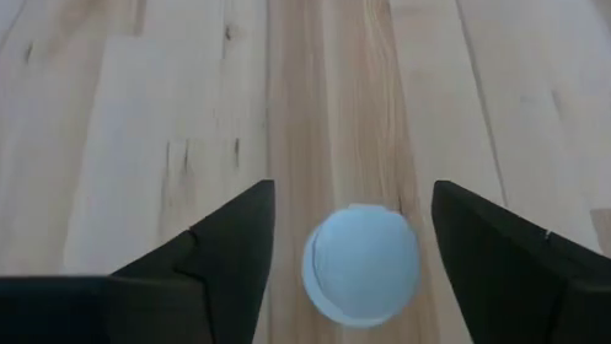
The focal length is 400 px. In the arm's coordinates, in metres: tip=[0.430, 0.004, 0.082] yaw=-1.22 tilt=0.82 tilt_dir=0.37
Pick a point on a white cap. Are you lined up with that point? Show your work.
White cap: pixel (360, 263)
Spot straight below the gripper: (350, 252)
Gap right in the image ≈ -0.001 m
Gap up in the image ≈ -0.019 m
Image right, in the arm's axes = (cos(yaw), sin(yaw)) = (cos(-1.22), sin(-1.22)) = (0.344, -0.939)
Image up, in the arm's axes = (-sin(yaw), cos(yaw)) = (0.939, 0.344)
Move = gap right × image right + gap up × image up = -0.001 × (0.344, -0.939) + (-0.019) × (0.939, 0.344) = (-0.018, -0.006) m
New position = tip + move = (0.430, 0.004) + (-0.018, -0.006) = (0.412, -0.002) m
Length of the move = √((-0.018)² + (-0.006)²) = 0.019 m
Lined up (within 0.02 m)? 0.019 < 0.02, so yes
